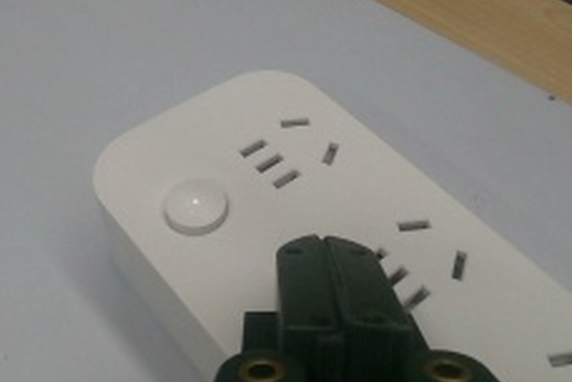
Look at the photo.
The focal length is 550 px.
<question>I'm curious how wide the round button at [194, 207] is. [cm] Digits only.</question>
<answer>1.5</answer>
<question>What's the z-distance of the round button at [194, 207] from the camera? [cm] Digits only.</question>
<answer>12.7</answer>
